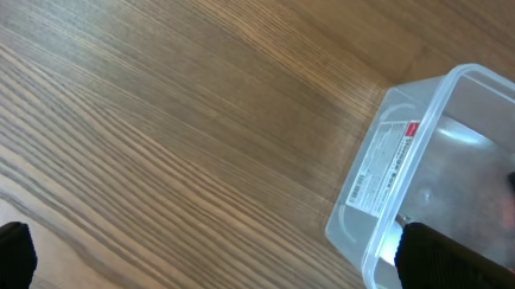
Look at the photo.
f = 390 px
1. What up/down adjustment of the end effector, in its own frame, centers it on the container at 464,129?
Down by 117 mm
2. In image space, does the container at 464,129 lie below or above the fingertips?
Above
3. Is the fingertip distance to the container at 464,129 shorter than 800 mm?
Yes
